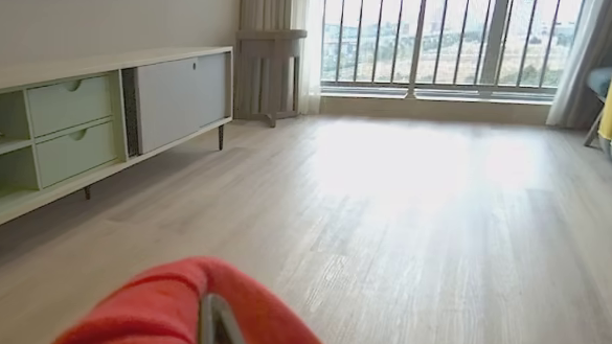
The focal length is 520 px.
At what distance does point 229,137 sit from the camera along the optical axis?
2.966 metres

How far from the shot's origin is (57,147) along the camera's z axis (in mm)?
1477

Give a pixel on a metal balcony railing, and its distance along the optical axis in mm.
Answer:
[451,10], 3554 mm

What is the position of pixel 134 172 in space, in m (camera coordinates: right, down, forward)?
(-0.781, -0.006, 2.295)

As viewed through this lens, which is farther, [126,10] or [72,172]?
[126,10]

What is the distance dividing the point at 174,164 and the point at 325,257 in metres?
1.164

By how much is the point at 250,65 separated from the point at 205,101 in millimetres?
1075

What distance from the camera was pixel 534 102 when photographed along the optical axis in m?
3.367

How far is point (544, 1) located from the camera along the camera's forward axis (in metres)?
3.429

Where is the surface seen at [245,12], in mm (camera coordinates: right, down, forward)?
(-402, -1030, 3462)

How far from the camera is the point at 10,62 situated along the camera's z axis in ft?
5.564

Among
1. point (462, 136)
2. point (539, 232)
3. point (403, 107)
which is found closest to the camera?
point (539, 232)

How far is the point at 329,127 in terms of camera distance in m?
3.271

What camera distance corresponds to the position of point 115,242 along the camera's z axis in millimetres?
1538

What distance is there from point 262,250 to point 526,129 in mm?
2221

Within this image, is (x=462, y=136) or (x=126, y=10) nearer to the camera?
(x=126, y=10)

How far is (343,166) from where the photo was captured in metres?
2.436

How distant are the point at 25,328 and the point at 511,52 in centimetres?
326.9
